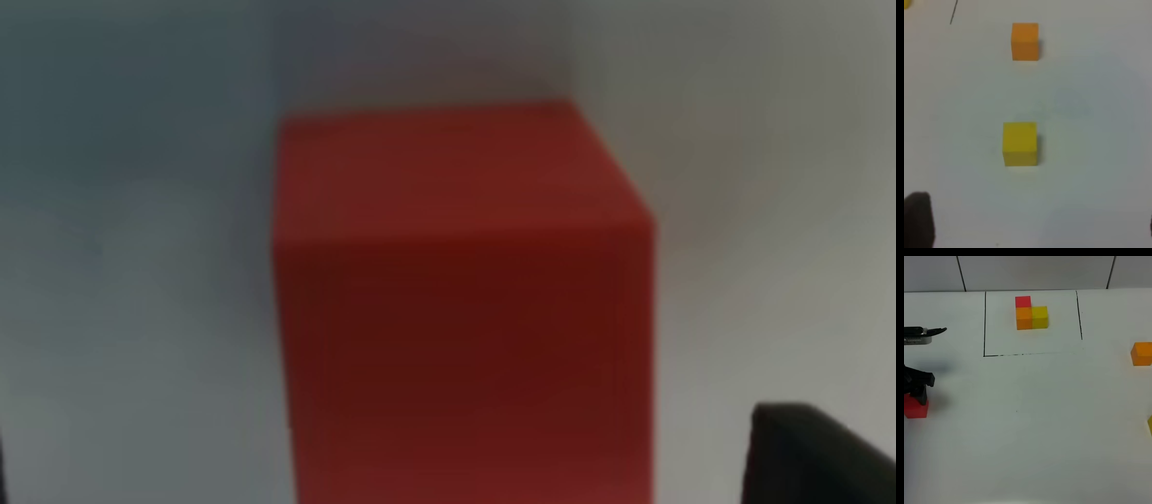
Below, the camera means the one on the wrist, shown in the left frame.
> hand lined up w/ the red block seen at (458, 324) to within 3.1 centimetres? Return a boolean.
True
